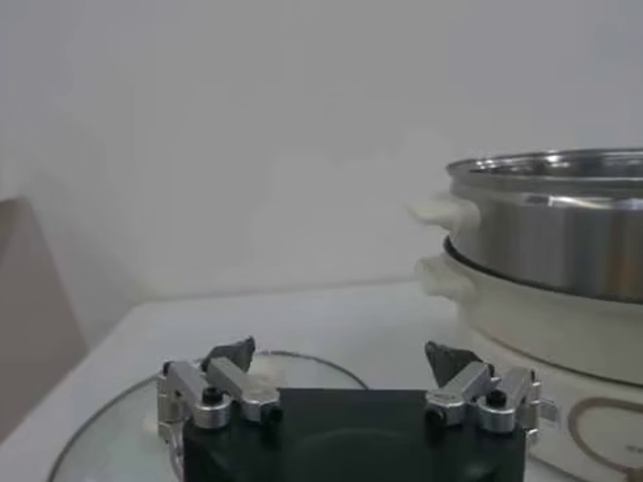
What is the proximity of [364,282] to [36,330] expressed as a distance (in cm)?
60.4

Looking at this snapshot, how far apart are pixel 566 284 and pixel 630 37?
60.1 centimetres

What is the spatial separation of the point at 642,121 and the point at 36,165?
986mm

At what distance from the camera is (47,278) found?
757 mm

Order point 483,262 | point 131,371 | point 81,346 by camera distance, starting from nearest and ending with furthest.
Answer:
point 483,262, point 131,371, point 81,346

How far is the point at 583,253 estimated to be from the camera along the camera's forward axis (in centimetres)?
26.4

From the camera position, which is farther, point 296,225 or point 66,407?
point 296,225

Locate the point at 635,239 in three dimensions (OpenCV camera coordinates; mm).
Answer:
(180, -1, 243)

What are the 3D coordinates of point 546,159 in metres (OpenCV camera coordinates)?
(0.247, -0.089, 0.467)

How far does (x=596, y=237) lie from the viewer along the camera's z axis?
0.841 feet

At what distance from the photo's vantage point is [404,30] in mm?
648

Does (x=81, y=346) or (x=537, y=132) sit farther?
(x=81, y=346)

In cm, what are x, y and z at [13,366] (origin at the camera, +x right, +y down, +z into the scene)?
(-57.6, 23.4, 80.3)

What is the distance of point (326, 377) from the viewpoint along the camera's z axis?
0.488m

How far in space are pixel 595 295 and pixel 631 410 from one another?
79mm

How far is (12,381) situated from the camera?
2.666 ft

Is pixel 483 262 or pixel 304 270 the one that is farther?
pixel 304 270

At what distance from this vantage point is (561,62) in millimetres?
662

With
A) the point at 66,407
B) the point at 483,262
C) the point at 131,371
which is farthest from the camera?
the point at 131,371

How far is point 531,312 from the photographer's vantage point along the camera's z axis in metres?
0.302

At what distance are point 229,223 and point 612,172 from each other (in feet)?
1.774

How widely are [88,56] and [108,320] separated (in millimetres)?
442

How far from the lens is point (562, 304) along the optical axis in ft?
0.918
